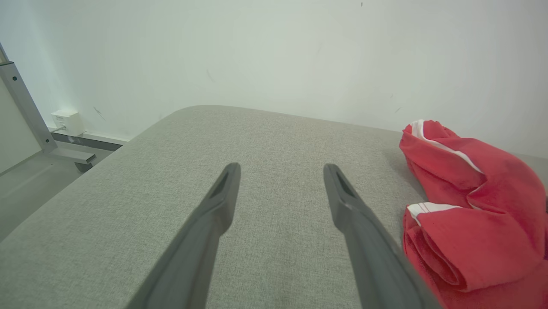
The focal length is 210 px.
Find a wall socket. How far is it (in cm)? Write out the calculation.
Location: (64, 120)
Edges: (62, 109), (76, 136)
Apparent size = √((76 − 62)² + (136 − 109)²) = 30 px
Actual size ≈ 11.4 cm
Distance = focal length × actual size ÷ apparent size = 210 × 11.4 ÷ 30 = 79.8 cm
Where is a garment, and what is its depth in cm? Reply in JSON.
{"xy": [475, 206], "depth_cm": 22.0}
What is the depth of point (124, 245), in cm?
19.4
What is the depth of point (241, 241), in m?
0.207
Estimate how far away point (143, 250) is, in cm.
19.1
